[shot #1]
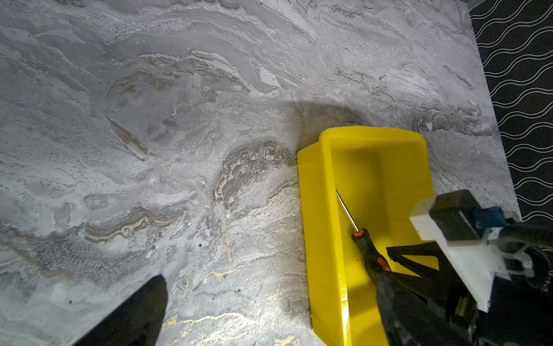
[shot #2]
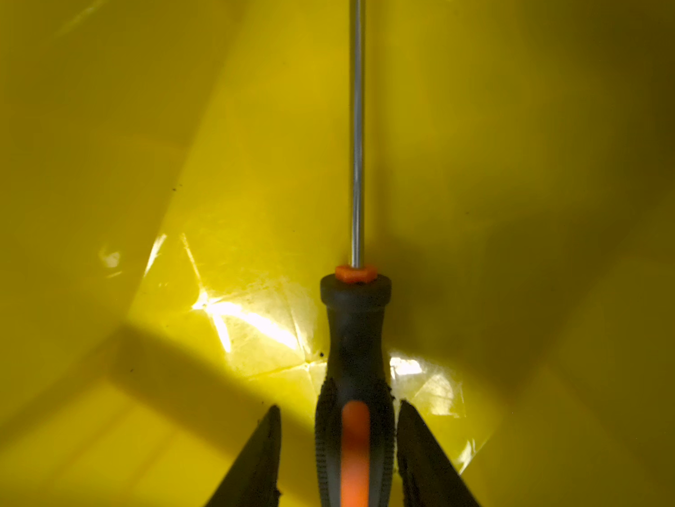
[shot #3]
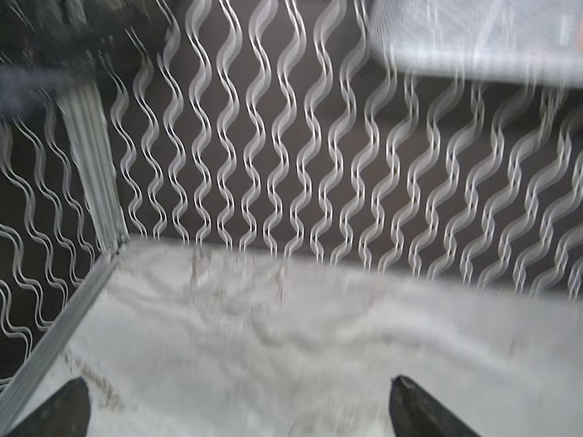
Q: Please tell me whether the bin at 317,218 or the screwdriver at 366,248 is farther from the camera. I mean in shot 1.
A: The screwdriver.
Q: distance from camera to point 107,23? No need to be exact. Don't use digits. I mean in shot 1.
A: Twenty-three centimetres.
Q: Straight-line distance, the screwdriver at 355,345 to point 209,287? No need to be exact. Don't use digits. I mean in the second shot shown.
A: Seven centimetres.
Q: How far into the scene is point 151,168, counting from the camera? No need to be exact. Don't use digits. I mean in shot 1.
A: Twenty-three centimetres.
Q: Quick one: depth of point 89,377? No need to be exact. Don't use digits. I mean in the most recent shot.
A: Thirty-two centimetres.
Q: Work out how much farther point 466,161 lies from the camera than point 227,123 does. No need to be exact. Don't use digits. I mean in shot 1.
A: Twenty-two centimetres.
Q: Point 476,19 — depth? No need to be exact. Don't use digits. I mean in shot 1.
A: Sixty-two centimetres.
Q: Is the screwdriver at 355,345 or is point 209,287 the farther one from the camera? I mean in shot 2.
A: Point 209,287.
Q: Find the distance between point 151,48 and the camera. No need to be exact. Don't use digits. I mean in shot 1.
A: Twenty-four centimetres.
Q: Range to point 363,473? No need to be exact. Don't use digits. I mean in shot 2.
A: Ten centimetres.
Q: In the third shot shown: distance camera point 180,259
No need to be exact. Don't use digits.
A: Forty-nine centimetres.
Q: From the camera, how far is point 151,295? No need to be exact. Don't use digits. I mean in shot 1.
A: Eight centimetres.
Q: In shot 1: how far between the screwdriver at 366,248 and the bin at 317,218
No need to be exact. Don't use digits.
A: Eleven centimetres.
